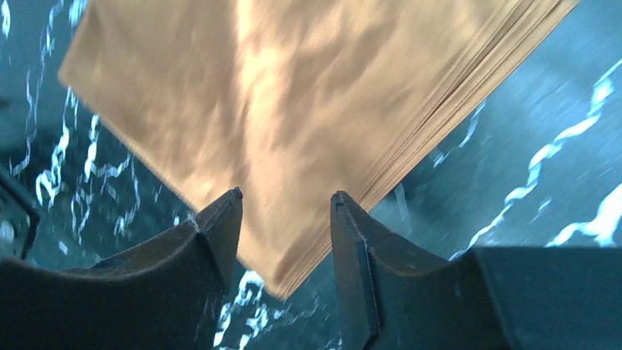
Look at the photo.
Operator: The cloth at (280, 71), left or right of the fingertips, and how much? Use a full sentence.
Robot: The lateral offset of the cloth from the gripper fingertips is 4 mm left.
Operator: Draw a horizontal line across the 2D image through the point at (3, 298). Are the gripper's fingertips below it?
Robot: No.
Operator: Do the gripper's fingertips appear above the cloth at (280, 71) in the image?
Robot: No.
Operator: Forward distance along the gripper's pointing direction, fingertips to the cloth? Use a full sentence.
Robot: The remaining forward travel before the fingers are even with the cloth is 95 mm.
